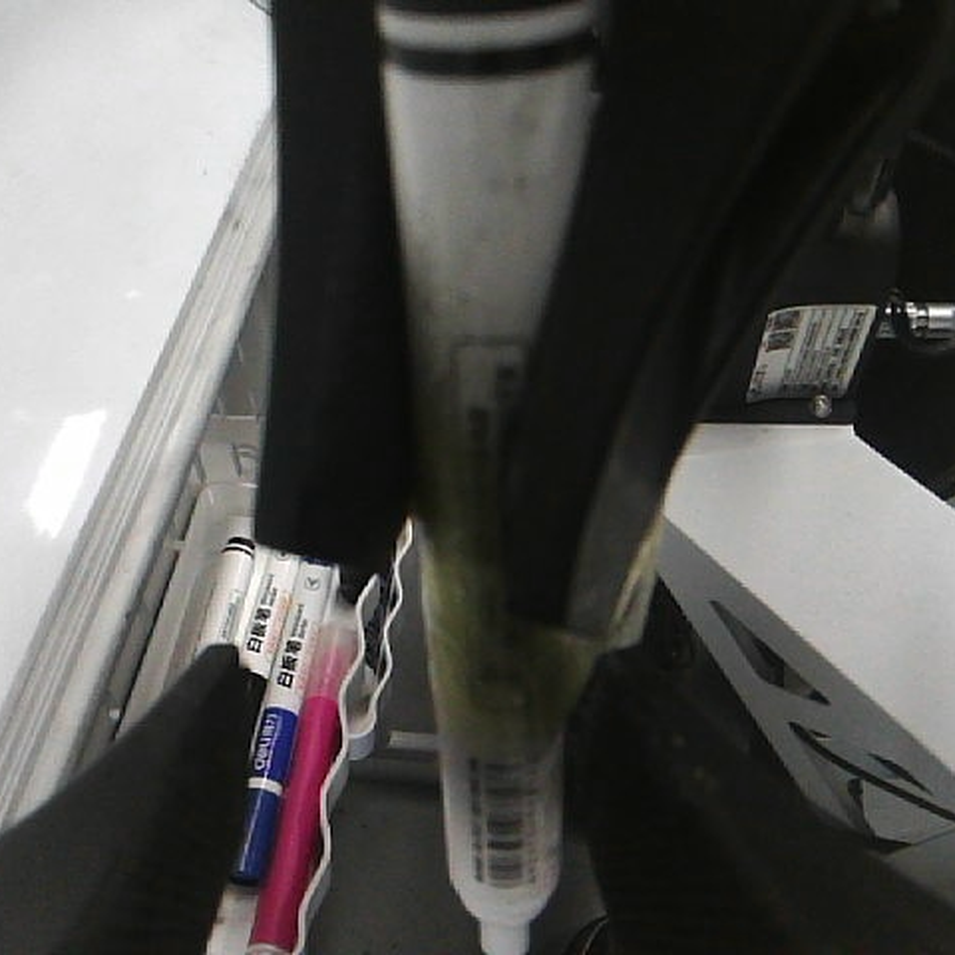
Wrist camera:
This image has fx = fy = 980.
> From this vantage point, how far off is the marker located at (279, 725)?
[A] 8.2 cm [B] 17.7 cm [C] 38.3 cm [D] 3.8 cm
C
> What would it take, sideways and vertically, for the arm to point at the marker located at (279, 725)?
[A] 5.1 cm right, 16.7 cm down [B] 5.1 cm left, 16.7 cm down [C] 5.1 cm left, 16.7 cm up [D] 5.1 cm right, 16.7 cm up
B
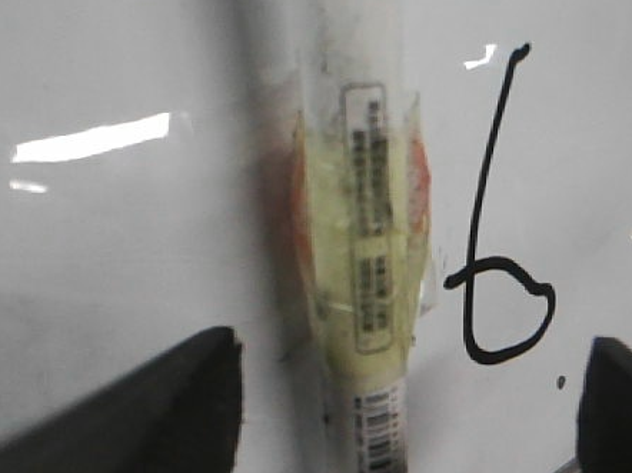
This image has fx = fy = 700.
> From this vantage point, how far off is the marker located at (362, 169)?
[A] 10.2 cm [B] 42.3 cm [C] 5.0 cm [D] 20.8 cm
A
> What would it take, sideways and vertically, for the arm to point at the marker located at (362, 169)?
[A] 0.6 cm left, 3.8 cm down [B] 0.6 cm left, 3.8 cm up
B
